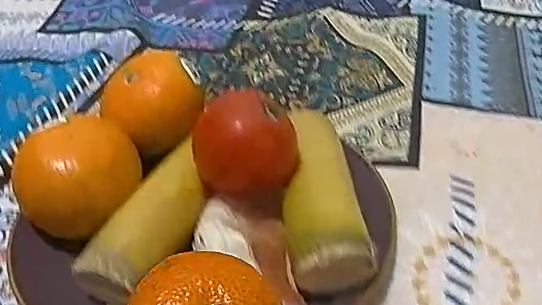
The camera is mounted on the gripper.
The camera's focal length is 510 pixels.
Question: To get to the red tomato @ 243,136, must the dark round plate @ 43,284 move right or left in the picture? Return JSON.
Answer: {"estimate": "right"}

Question: Check this for me: is the red tomato @ 243,136 narrower than 20 mm? Return JSON.
Answer: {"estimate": false}

Question: Does the red tomato @ 243,136 need to move down or up in the image so that it reaches the dark round plate @ 43,284? Return JSON.
Answer: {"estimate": "down"}

